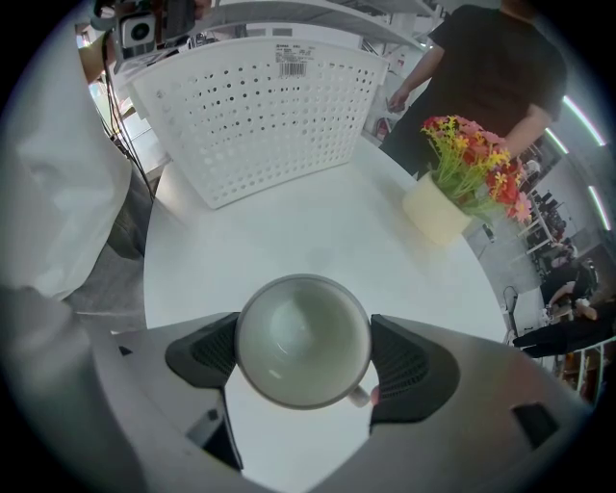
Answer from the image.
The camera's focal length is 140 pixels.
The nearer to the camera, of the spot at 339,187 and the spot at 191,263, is the spot at 191,263.
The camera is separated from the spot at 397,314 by 0.168 m.
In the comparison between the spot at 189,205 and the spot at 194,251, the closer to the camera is the spot at 194,251.
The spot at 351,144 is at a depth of 0.253 m.
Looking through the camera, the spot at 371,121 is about 1.552 m away.
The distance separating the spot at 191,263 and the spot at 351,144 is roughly 0.359 m.
